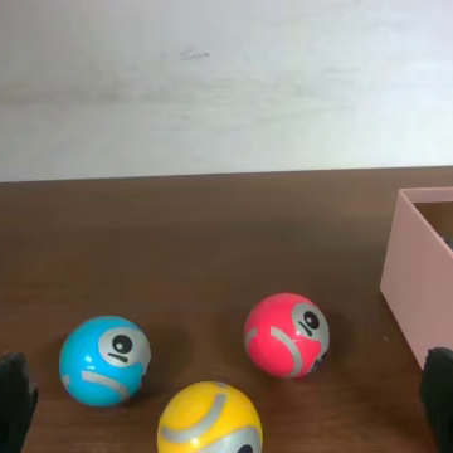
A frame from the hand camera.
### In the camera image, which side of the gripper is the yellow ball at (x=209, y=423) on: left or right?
Left

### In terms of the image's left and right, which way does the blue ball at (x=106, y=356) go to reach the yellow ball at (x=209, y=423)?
Right

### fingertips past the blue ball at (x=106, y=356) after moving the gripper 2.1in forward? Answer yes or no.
No

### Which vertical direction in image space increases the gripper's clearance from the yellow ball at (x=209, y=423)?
Up

